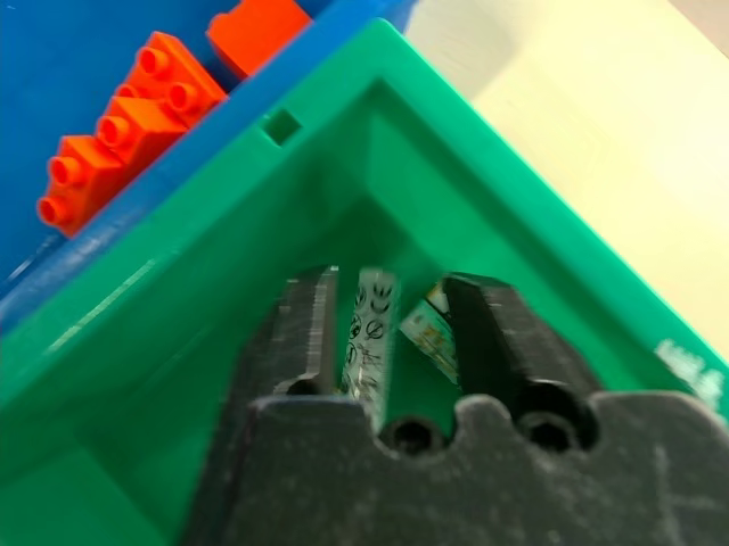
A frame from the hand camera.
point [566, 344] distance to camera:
0.08 m
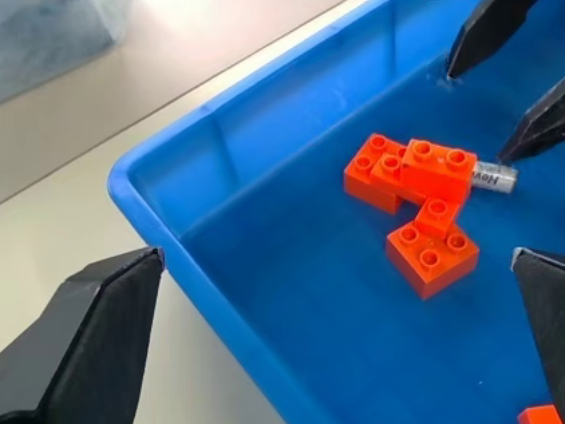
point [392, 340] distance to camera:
0.22 m
